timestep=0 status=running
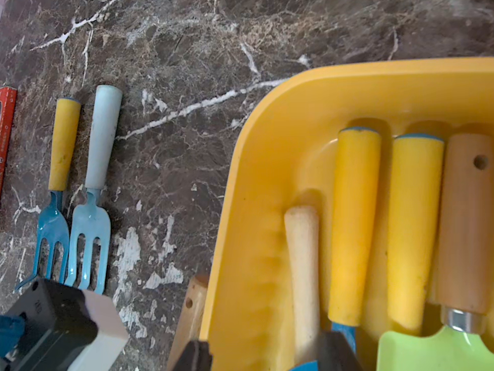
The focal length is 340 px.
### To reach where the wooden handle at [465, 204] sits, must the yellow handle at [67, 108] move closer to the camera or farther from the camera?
closer

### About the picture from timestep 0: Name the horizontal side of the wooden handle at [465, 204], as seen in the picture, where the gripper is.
left

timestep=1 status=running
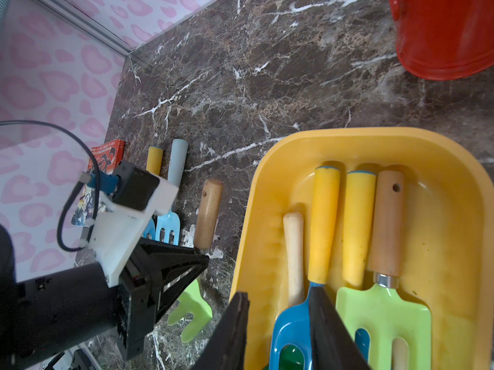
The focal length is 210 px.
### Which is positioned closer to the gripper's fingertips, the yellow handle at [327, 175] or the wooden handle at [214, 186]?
the yellow handle

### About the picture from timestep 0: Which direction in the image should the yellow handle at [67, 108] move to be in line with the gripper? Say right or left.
right

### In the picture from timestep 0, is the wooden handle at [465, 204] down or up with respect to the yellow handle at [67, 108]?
down

